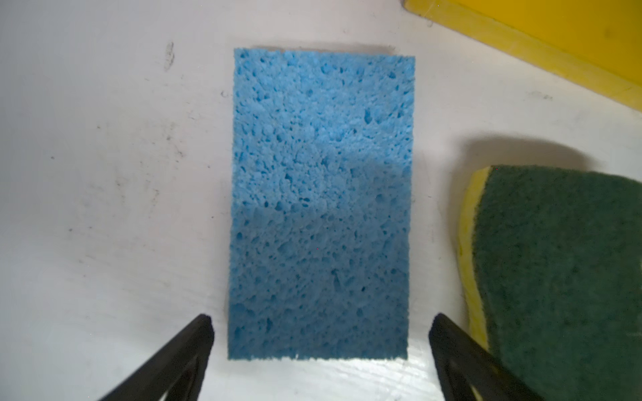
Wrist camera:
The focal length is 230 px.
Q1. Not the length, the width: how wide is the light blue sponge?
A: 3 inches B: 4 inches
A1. A

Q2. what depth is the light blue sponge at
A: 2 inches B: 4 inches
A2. B

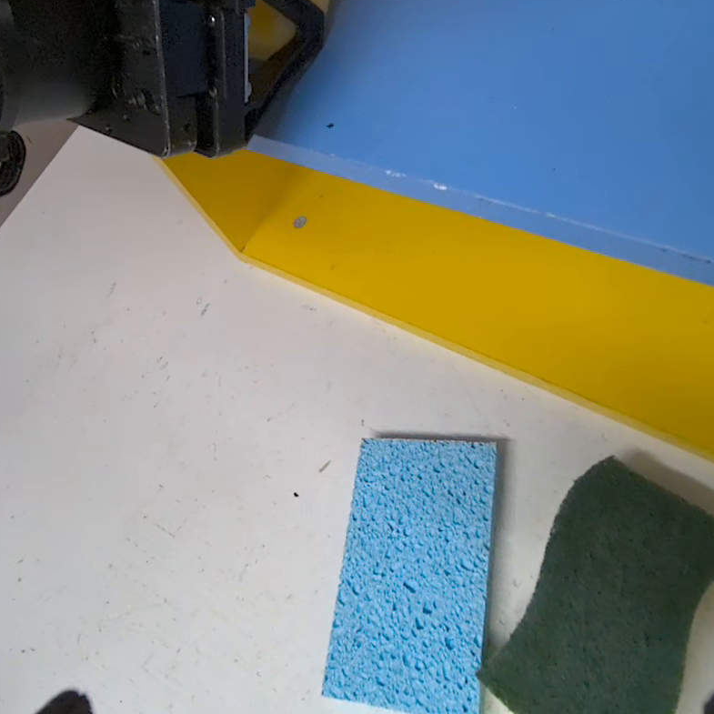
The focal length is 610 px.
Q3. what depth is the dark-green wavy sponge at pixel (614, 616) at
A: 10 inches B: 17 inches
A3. A

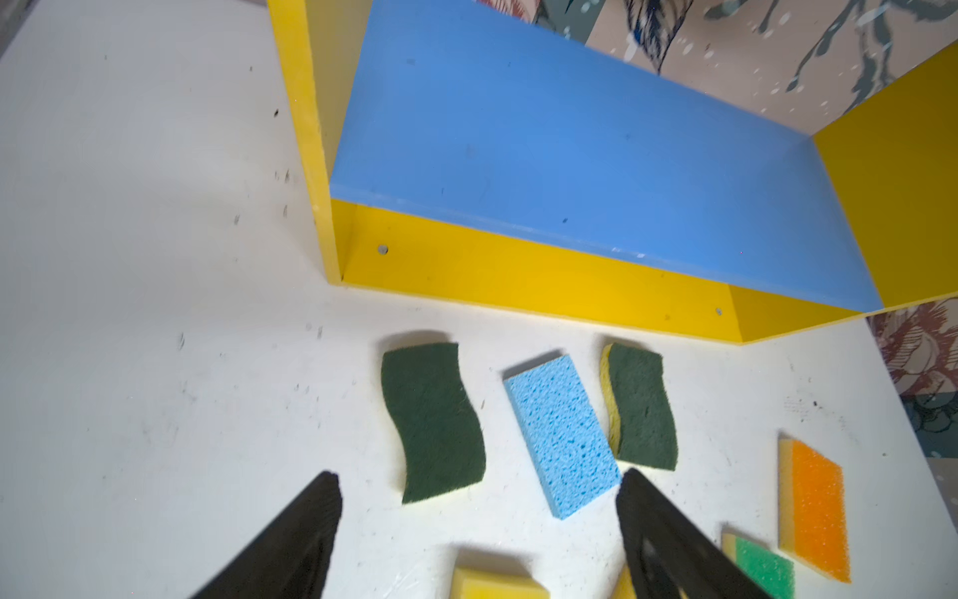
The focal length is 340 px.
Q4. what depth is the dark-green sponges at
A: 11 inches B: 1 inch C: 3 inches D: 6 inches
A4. A

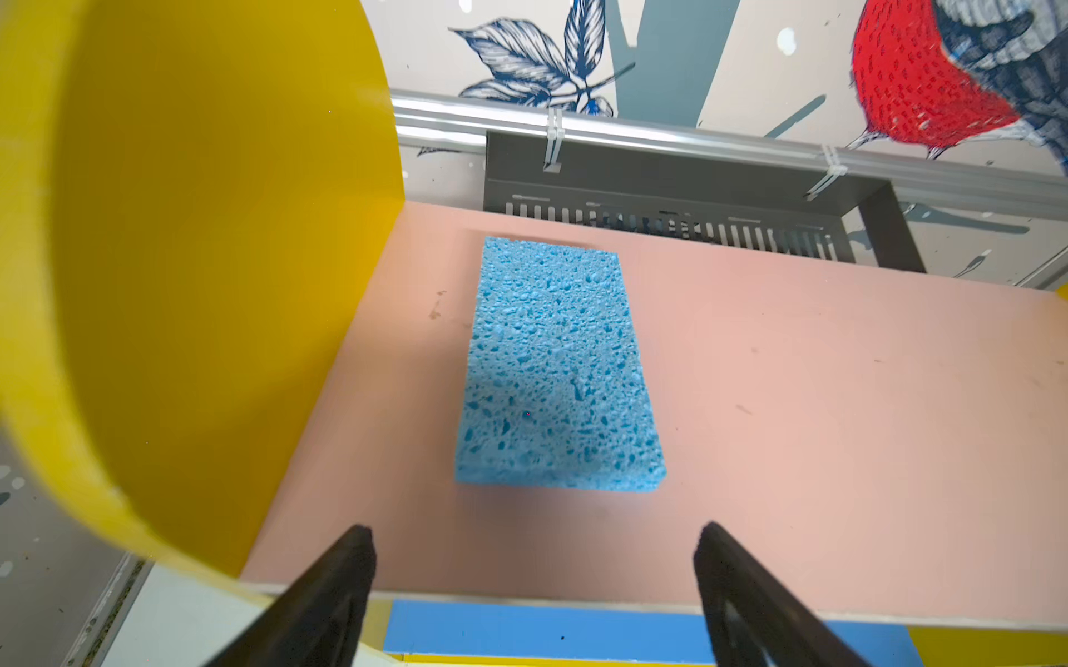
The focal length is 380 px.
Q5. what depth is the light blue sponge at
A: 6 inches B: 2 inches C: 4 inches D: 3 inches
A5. A

